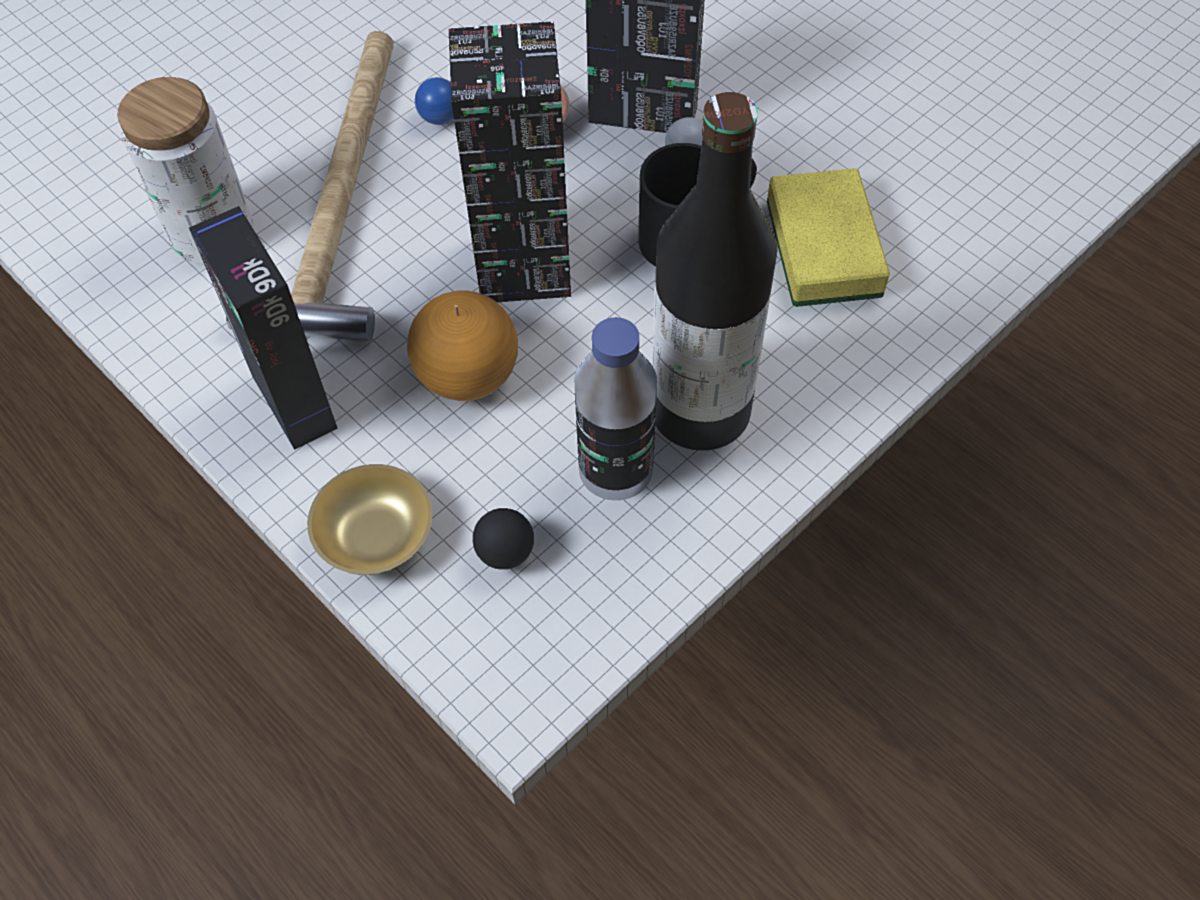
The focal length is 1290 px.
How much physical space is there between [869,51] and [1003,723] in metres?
0.854

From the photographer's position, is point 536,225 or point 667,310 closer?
point 667,310

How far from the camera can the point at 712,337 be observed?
83.3 cm

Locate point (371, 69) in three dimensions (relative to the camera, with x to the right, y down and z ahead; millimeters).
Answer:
(-200, -332, 1129)

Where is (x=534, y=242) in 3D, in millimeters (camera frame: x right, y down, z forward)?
(-49, -155, 968)

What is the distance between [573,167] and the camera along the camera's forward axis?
43.33 inches

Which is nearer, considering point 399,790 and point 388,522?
point 388,522

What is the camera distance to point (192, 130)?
3.077 ft

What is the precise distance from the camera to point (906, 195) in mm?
1080

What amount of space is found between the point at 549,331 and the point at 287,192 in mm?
268

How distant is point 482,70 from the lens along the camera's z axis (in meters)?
0.855

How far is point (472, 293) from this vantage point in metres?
0.946

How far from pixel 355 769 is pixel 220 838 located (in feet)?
0.568

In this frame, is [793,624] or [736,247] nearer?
[736,247]

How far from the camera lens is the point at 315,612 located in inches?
66.16

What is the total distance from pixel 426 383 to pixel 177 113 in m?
0.266

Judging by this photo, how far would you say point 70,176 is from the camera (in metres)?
1.102
